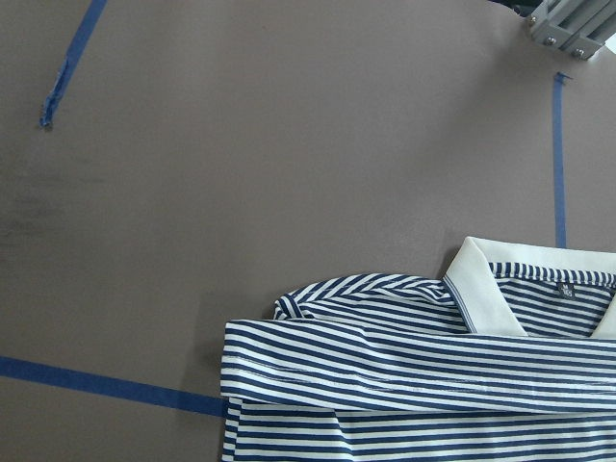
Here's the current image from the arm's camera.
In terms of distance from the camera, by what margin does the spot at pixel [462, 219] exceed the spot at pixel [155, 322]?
Estimated 7.8 cm.
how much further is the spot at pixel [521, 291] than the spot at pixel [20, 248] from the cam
6.8 cm more distance.
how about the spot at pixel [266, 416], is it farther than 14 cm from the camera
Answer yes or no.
Yes
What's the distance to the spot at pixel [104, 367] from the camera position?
Close to 25.6 cm.
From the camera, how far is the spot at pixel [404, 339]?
Roughly 29.0 cm.
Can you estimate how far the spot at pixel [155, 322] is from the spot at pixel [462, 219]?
About 23.5 cm.
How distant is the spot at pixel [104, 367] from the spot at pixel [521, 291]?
I get 28.8 cm.
